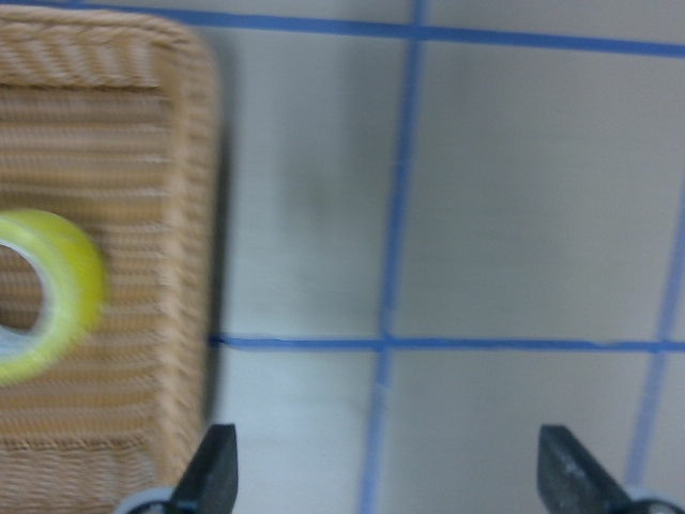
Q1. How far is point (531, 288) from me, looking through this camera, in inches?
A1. 16.6 in, roughly.

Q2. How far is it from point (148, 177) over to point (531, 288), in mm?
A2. 315 mm

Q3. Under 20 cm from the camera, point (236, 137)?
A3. Nope

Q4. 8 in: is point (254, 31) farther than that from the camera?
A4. Yep

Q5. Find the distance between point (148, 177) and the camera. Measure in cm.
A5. Somewhere near 36.2 cm.

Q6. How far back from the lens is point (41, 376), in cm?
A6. About 38.0 cm.

